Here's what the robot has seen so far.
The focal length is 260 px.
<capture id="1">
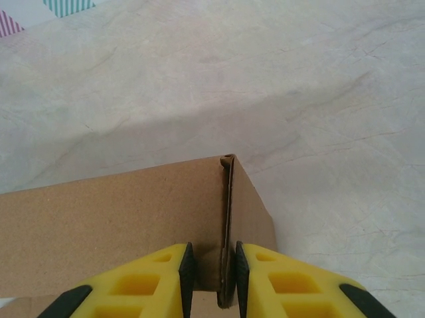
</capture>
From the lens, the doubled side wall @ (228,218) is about 3.6 in away.
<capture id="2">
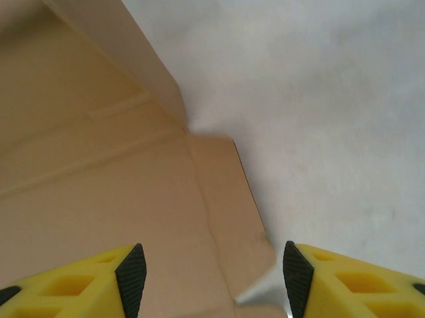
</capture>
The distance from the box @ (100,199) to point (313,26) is 10.3 in.
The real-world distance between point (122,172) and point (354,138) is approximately 8.4 in.
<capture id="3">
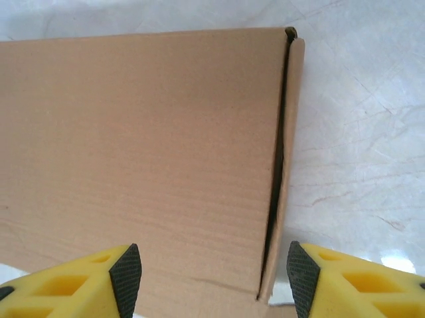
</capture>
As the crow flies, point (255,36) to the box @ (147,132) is 3.6 in.
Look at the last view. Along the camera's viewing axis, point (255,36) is 5.6 in out.
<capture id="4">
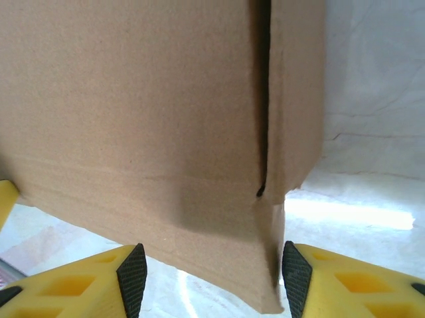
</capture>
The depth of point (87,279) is 2.7 in.
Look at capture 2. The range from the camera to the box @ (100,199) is 10.2 in.
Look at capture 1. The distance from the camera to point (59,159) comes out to 14.1 in.
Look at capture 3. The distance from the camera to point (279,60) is 5.5 in.
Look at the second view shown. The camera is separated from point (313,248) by 3.3 in.
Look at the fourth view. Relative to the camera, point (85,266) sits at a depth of 2.9 in.
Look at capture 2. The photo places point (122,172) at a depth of 10.1 in.
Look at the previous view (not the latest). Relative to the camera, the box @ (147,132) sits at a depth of 7.0 in.
